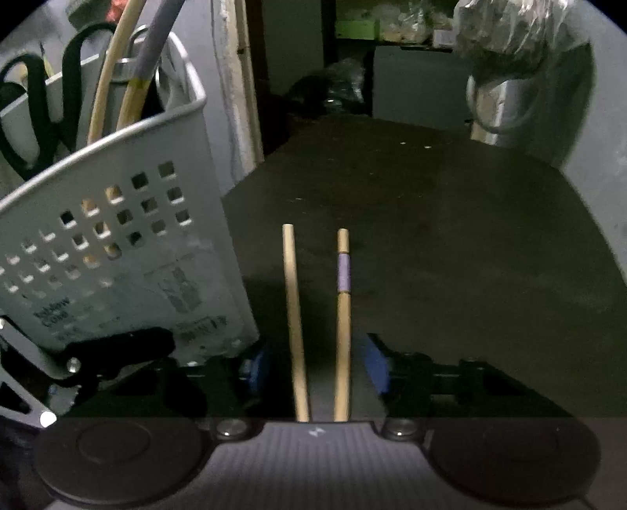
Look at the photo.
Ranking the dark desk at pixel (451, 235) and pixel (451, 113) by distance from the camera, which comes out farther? pixel (451, 113)
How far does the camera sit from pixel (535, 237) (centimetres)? 24.9
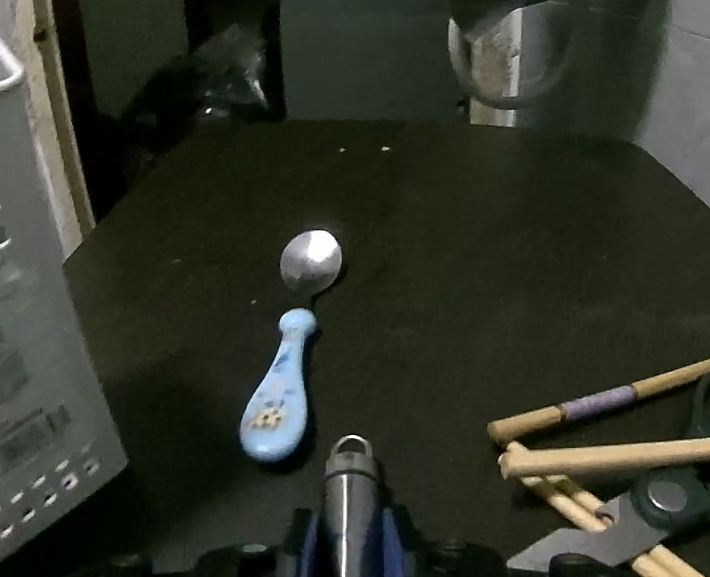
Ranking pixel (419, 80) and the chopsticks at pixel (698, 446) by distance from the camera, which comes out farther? pixel (419, 80)
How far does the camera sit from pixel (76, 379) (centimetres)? 15.4
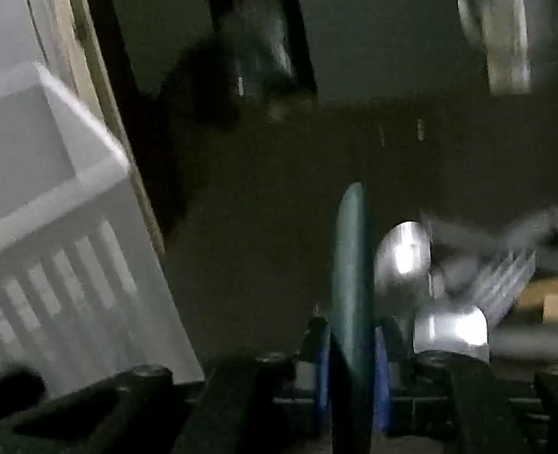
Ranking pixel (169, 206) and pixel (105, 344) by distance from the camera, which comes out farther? pixel (169, 206)
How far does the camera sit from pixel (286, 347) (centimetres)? 30.2
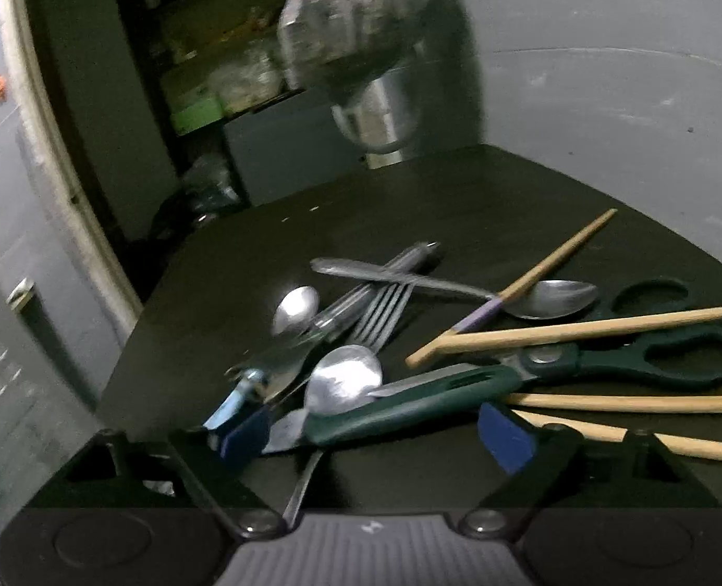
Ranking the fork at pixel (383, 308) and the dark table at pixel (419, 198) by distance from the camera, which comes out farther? dark table
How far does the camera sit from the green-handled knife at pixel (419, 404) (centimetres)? 15.9
